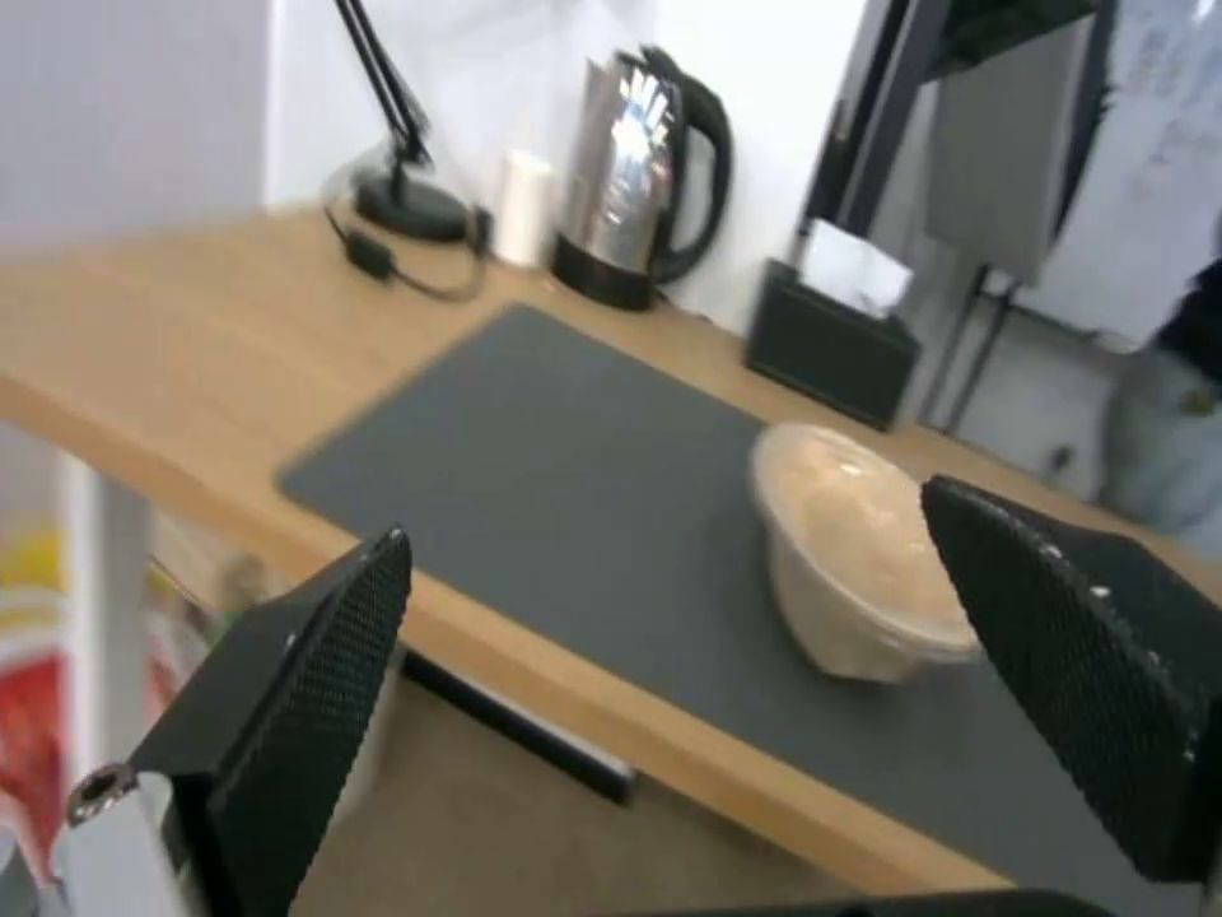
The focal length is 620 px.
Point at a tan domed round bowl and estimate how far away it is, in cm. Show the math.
Location: (853, 561)
Edge pixels: (802, 423), (898, 681)
Span in pixels = sqrt((898 - 802)^2 + (681 - 423)^2) = 275 px
True span: about 16.8 cm
Distance from the camera = focal length * true span / span in pixels = 620 * 16.8 / 275 = 37.9 cm
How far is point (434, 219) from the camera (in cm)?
71.0
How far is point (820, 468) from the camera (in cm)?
45.1
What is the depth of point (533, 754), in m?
1.217
